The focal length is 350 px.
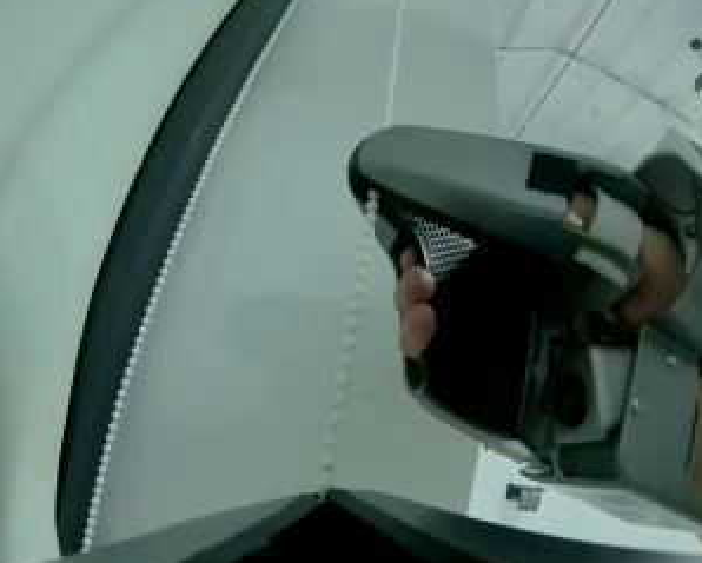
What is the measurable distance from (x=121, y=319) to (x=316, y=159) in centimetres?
18.1

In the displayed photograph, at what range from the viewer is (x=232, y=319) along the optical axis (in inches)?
8.55

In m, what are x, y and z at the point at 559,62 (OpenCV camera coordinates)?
(0.935, -0.986, 1.395)

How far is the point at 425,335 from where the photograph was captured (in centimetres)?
13.3

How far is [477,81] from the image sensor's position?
1.074ft

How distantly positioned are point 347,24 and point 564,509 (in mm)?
2164

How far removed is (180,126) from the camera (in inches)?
8.92

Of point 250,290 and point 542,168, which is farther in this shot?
point 250,290

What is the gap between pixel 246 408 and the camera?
198 mm

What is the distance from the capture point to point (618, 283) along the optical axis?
0.116 meters

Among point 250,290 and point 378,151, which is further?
point 250,290

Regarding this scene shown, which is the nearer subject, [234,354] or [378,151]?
[378,151]

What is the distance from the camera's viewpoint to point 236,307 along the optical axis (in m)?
0.220

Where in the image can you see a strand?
(345, 375)

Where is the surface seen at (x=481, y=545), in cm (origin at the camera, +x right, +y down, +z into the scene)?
(3.0, 5.6, 6.4)

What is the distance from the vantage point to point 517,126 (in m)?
1.767

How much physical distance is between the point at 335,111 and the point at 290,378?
8.69 inches

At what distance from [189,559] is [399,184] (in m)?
0.123
